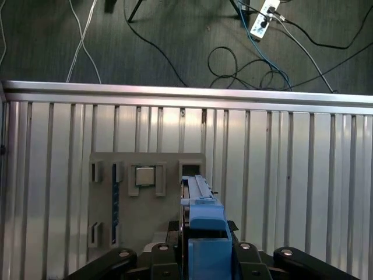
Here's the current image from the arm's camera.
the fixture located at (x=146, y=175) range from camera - 40 centimetres
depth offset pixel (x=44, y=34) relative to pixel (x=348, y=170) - 84 centimetres
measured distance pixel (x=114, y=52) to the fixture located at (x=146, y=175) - 107 centimetres
